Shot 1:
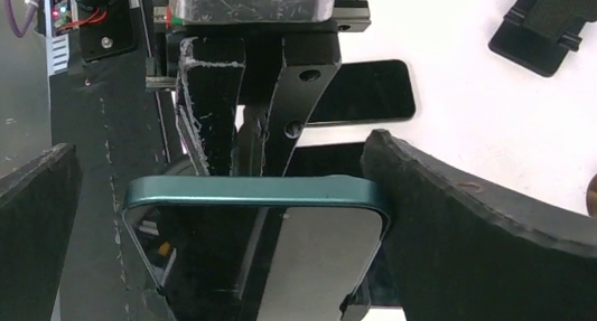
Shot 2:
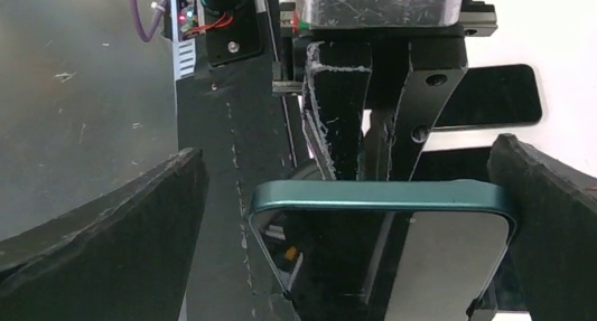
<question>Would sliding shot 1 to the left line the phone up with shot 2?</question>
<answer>no</answer>
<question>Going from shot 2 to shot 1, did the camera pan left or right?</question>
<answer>right</answer>
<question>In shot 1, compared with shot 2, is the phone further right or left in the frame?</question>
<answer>left</answer>
